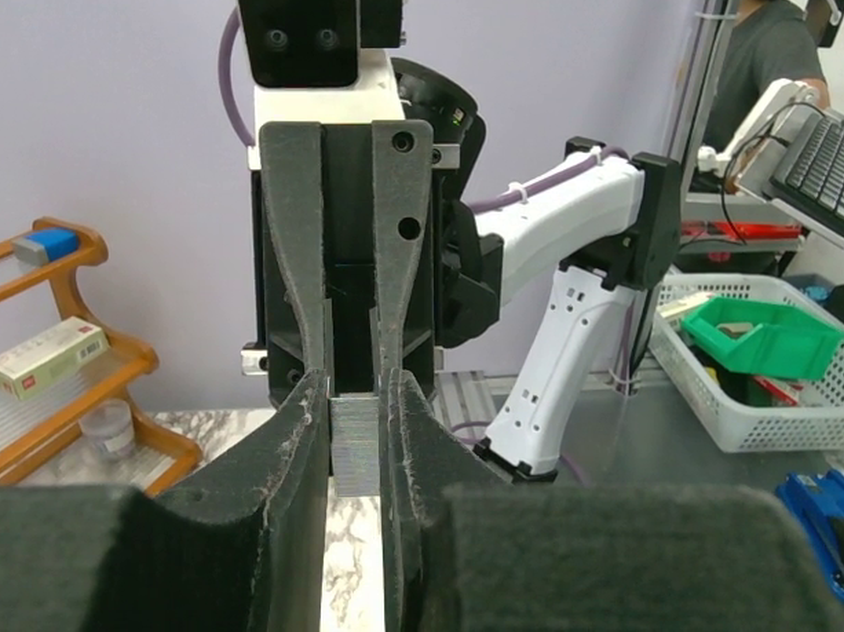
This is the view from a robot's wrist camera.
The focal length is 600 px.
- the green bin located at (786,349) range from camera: 853 mm
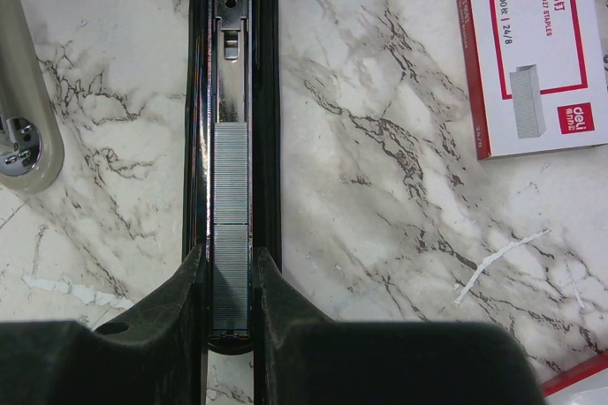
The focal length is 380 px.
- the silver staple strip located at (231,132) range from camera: 135 mm
